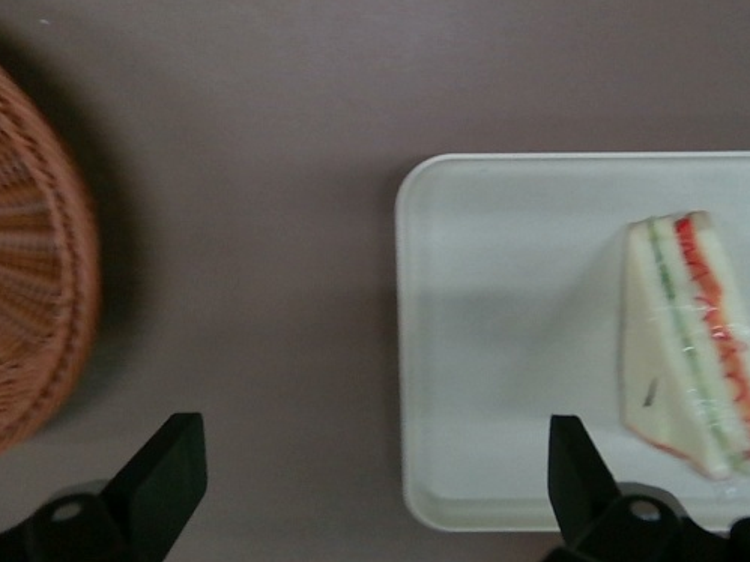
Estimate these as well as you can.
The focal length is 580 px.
Is the reddish-brown wicker basket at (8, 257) or the sandwich nearer my end effector?
[a] the reddish-brown wicker basket [b] the sandwich
Answer:
[b]
I'm aiming for the cream tray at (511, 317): left or right from here?
[a] left [b] right
Answer:
[b]
Distance the end effector must still advance to draw level with the cream tray?
[a] 44.0 centimetres [b] 21.1 centimetres
Answer:
[b]
